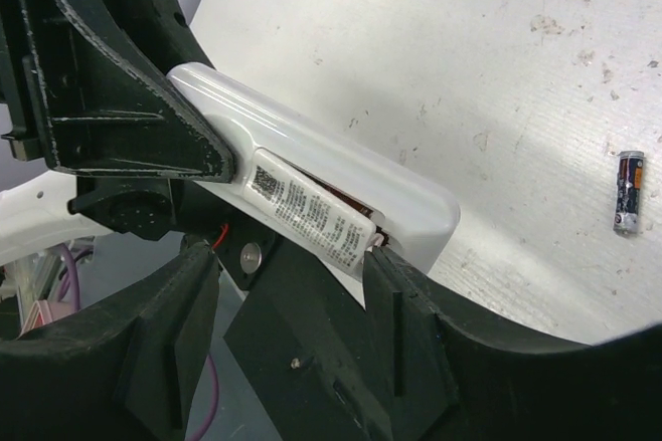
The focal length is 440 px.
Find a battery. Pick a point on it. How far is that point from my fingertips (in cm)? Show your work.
Where the fingertips would meet: pixel (288, 252), depth: about 14.9 cm
Battery: pixel (631, 159), depth: about 22.0 cm
Ahead = object depth - fingertip depth = 22.0 - 14.9 = 7.1 cm
Right of the fingertips: about 17.3 cm
Down from the fingertips: about -3.9 cm
Distance = sqrt(ahead^2 + right^2 + down^2) = sqrt(7.1^2 + 17.3^2 + (-3.9)^2) = 19.1 cm
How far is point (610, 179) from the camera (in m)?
0.233
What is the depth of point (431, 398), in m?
0.079
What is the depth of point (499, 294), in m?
0.262
